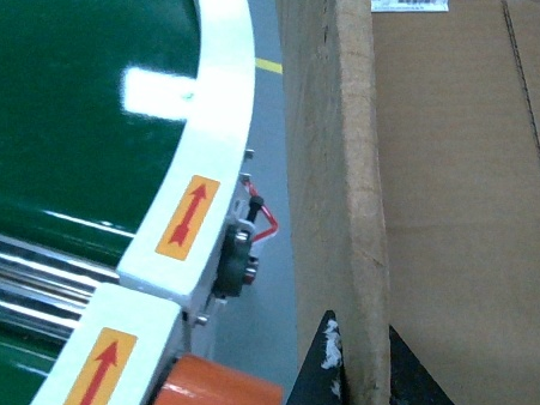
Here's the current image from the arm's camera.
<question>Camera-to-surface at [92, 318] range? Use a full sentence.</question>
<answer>Along the camera's viewing axis, the surface at [92, 318] is 37 cm out.</answer>
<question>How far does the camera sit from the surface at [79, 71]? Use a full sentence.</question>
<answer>The distance between the lens and the surface at [79, 71] is 55 cm.</answer>
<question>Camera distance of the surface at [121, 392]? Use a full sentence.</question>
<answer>The surface at [121, 392] lies at roughly 32 cm from the camera.</answer>
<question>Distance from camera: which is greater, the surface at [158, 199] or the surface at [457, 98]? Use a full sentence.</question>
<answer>For the surface at [158, 199] versus the surface at [457, 98], the deeper object is the surface at [158, 199].</answer>
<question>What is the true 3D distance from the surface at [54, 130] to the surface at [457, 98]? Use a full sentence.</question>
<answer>The distance from the surface at [54, 130] to the surface at [457, 98] is 38 cm.</answer>
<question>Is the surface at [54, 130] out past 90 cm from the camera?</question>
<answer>No</answer>
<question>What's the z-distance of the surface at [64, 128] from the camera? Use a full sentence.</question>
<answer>The camera's distance to the surface at [64, 128] comes out to 49 cm.</answer>
